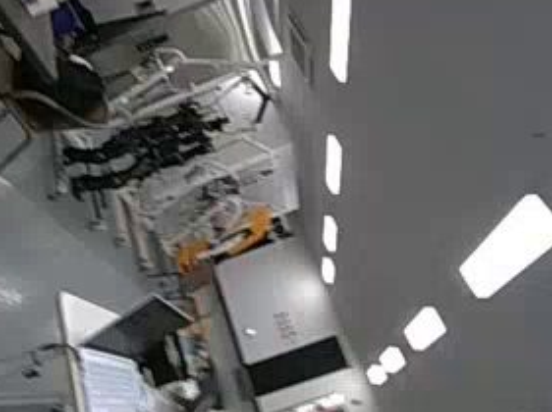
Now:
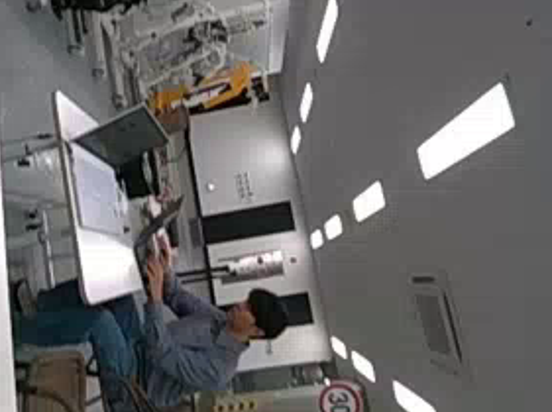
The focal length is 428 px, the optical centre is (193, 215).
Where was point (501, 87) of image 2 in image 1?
[536, 197]
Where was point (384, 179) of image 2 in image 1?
[435, 304]
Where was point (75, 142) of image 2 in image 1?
[85, 346]
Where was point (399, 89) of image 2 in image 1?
[422, 210]
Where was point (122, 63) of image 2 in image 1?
[144, 228]
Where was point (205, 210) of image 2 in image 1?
[248, 358]
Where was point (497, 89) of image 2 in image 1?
[532, 198]
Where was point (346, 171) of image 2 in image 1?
[390, 298]
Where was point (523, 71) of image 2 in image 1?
[551, 179]
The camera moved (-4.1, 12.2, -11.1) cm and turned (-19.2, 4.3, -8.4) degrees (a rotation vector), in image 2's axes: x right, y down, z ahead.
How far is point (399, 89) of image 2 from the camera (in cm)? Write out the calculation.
Same point in image 1: (422, 210)
Lens distortion: small
Corrected for the turn = (422, 210) rotated by (19.2, -4.3, 8.4) degrees = (401, 97)
Parallax in y = 97 - 89 = 8 px, too small to triangulate
Estimated depth ≈ 379.7 cm
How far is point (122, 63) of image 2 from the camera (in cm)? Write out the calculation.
Same point in image 1: (144, 228)
Lens distortion: small
Corrected for the turn = (144, 228) rotated by (19.2, -4.3, 8.4) degrees = (117, 70)
Parallax in y = 70 - 63 = 7 px, too small to triangulate
Estimated depth ≈ 485.6 cm
